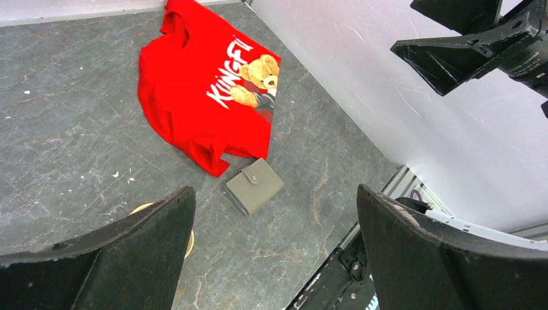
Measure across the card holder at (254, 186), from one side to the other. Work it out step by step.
Actual size ≈ 7.6 cm
Edges: (240, 172), (266, 201)
Size in pixels = sqrt((266 - 240)^2 + (201 - 172)^2) = 39 px
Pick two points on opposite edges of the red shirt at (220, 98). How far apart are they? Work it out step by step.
Actual size ≈ 32.0 cm
Edges: (144, 47), (269, 132)
Size in pixels = sqrt((269 - 144)^2 + (132 - 47)^2) = 151 px
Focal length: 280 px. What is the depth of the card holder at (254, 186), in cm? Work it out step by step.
Depth = focal length * actual size / size in pixels = 280 * 7.6 / 39 = 54.6 cm
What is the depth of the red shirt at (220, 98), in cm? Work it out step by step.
Depth = focal length * actual size / size in pixels = 280 * 32.0 / 151 = 59.3 cm
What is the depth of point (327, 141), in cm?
72.4
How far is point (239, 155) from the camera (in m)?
0.578
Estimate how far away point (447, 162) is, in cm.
73.6
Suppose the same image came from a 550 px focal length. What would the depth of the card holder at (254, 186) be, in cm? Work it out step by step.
Depth = focal length * actual size / size in pixels = 550 * 7.6 / 39 = 107.2 cm
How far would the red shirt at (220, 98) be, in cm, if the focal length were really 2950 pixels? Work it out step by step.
Depth = focal length * actual size / size in pixels = 2950 * 32.0 / 151 = 625.2 cm
